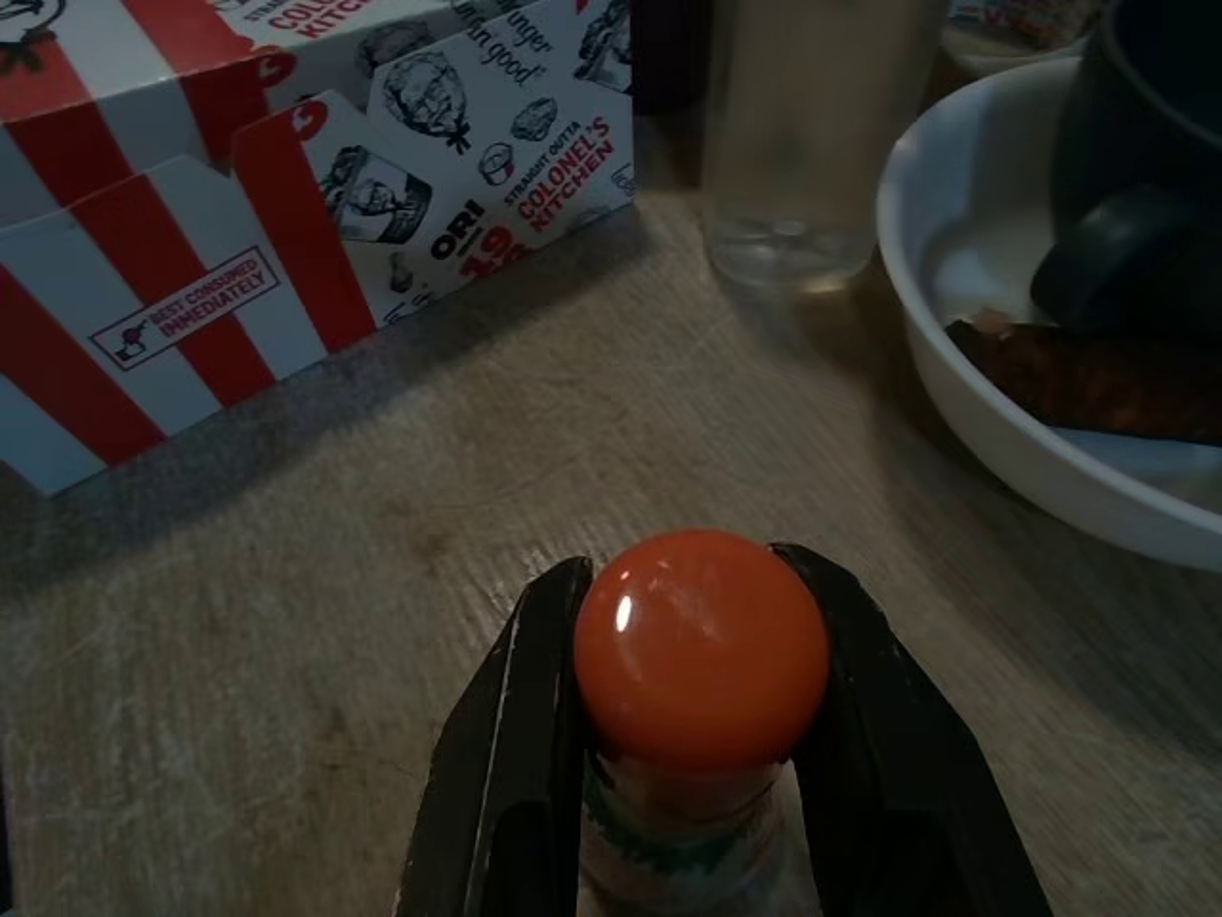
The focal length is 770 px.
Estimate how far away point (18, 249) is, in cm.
17.6
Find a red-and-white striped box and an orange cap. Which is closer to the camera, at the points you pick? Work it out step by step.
Red-and-white striped box: at (249, 180), depth ≈ 19.9 cm
Orange cap: at (701, 658), depth ≈ 7.3 cm
Compare the depths: 7.3 < 19.9
Closer to the camera: orange cap
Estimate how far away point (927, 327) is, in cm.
17.2
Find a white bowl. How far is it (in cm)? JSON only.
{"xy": [965, 224], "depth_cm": 23.3}
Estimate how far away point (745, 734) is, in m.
0.072
